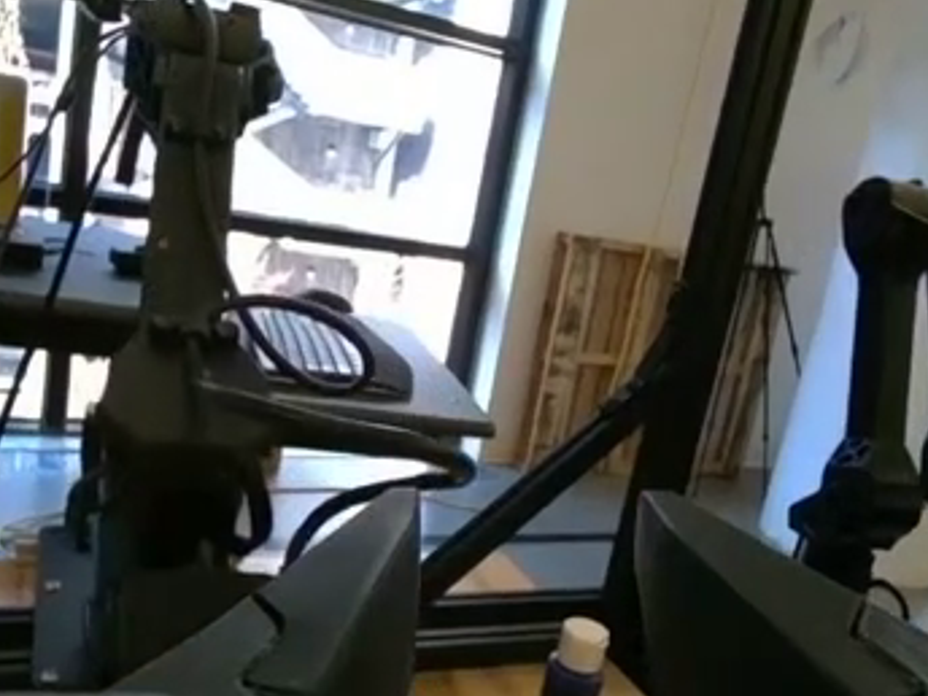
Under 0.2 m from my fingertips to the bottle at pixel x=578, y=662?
No
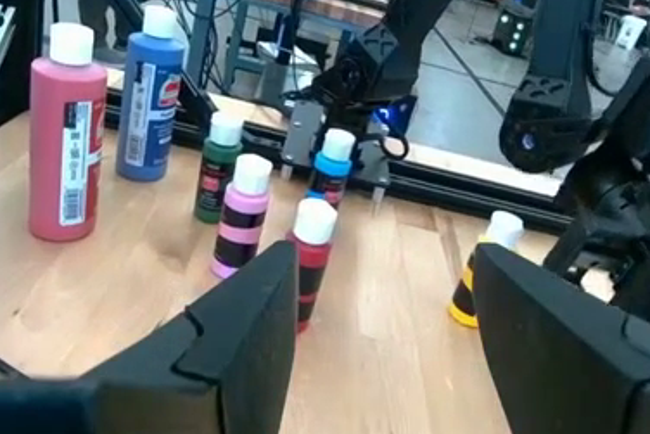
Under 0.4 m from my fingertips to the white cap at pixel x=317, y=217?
Yes
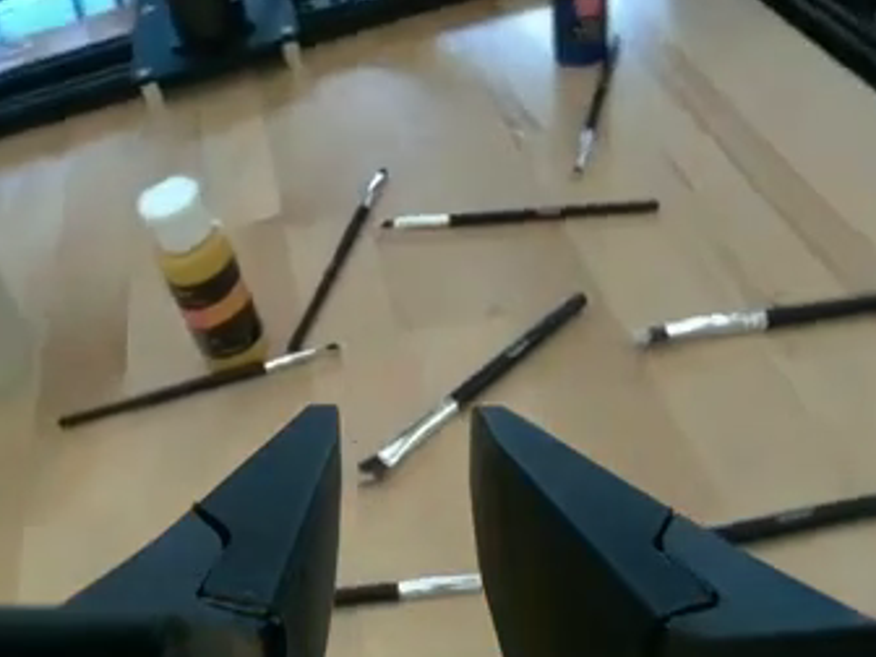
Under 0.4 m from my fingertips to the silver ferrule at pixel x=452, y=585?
Yes
